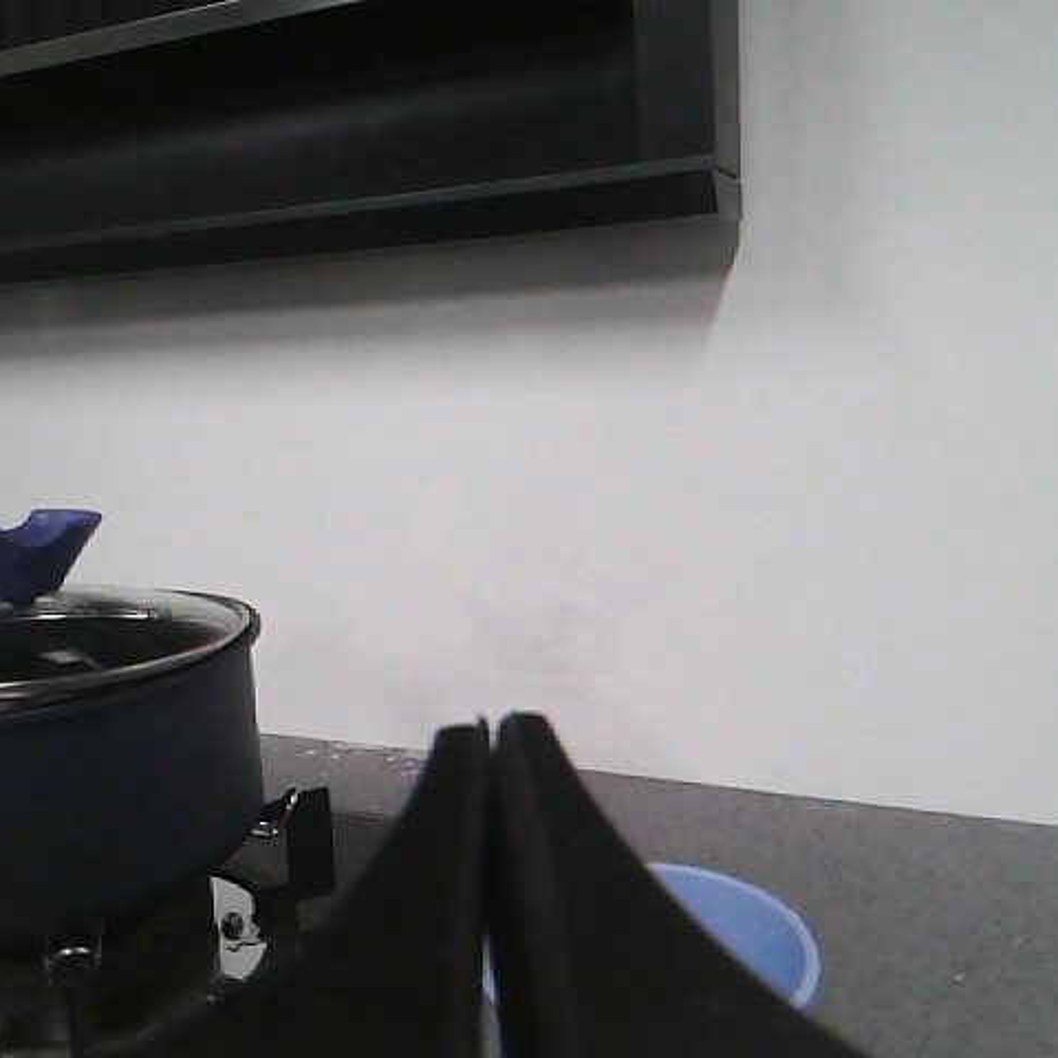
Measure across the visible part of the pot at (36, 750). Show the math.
Real span: about 14.5 cm
Edges: (15, 529), (26, 936)
Span in the image = sqrt((26 - 15)^2 + (936 - 529)^2) = 407 px
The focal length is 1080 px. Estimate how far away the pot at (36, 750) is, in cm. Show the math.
Depth = focal length * real span / span in the image = 1080 * 14.5 / 407 = 38.5 cm
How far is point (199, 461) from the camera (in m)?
0.706
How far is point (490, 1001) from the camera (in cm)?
24.5
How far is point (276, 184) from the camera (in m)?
0.602
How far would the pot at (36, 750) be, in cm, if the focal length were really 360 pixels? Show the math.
Depth = focal length * real span / span in the image = 360 * 14.5 / 407 = 12.8 cm
